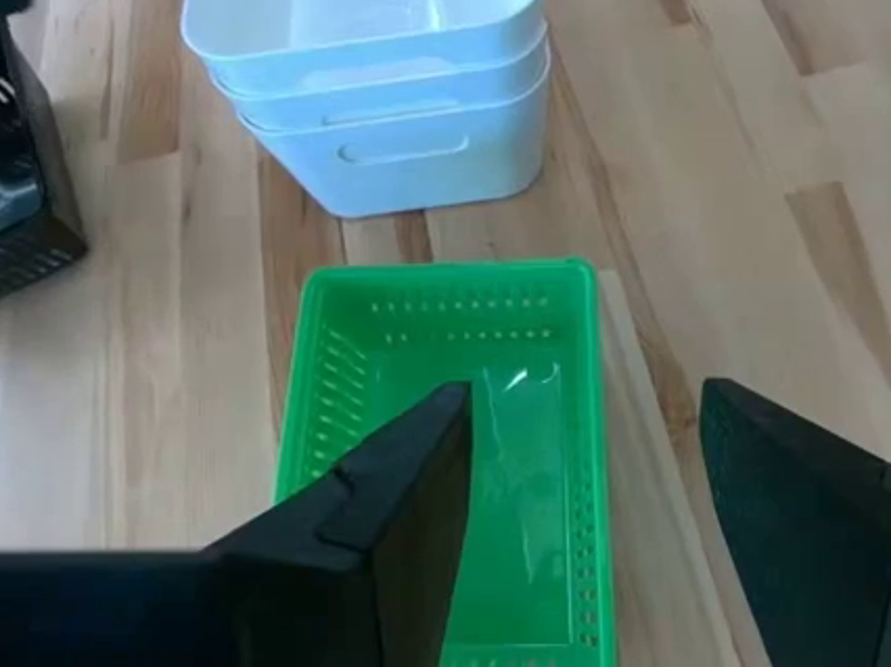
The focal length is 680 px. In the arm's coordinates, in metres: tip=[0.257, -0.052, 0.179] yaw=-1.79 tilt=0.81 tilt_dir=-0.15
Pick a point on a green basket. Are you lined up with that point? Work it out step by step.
Green basket: at (526, 454)
Going straight down, the gripper lands at: (595, 524)
Error right in the picture: about -0.028 m
Error up in the picture: about 0.039 m
Picture right, in the arm's axes = (cos(yaw), sin(yaw)) = (cos(-1.79), sin(-1.79)) = (-0.217, -0.976)
Picture up, in the arm's axes = (-sin(yaw), cos(yaw)) = (0.976, -0.217)
Move = error right * picture right + error up * picture up = -0.028 * (-0.217, -0.976) + 0.039 * (0.976, -0.217) = (0.044, 0.019) m
Goal = tip + move = (0.257, -0.052) + (0.044, 0.019) = (0.301, -0.033) m
Length of the move = sqrt(0.044^2 + 0.019^2) = 0.048 m
Lined up (within 0.02 m)? 0.048 >= 0.02, so no
